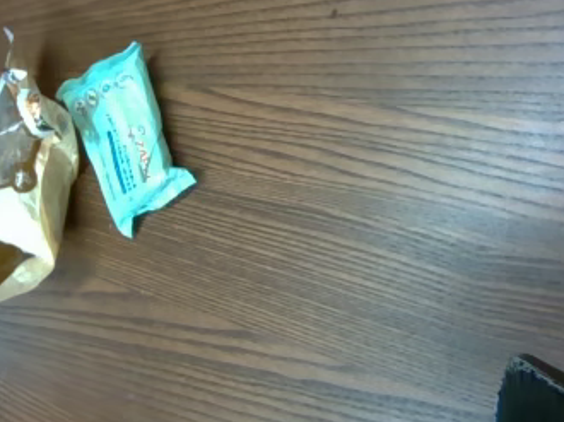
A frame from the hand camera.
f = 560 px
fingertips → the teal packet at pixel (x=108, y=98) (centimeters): 34
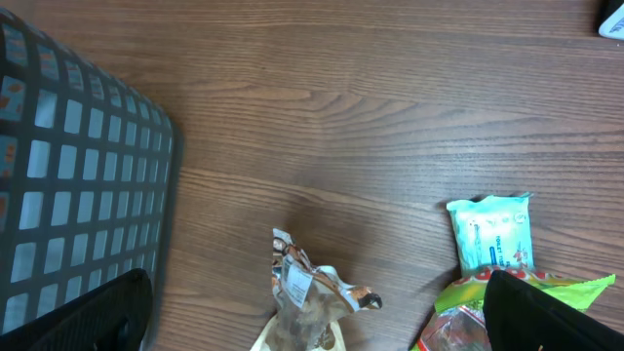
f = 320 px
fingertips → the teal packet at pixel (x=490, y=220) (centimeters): 29
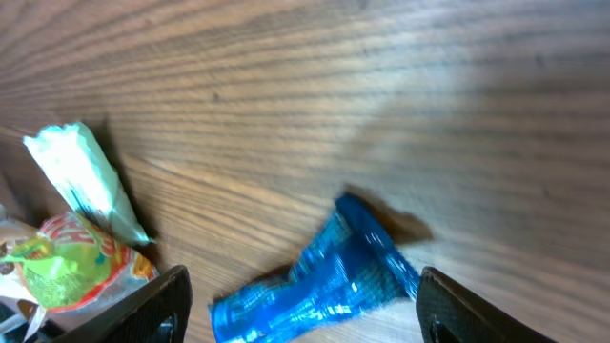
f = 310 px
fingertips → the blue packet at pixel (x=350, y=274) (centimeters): 7
